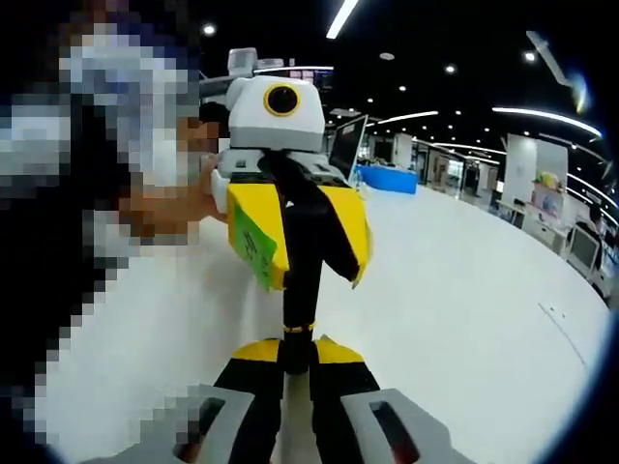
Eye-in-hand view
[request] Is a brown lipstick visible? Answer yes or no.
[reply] No
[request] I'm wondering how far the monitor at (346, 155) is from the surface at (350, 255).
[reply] It comes to 69.6 cm.
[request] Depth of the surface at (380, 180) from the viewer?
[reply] It's 78.1 cm away.
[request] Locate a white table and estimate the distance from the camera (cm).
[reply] (464, 319), 14.3 cm
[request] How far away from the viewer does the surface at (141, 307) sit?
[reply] It's roughly 14.9 cm from the lens.
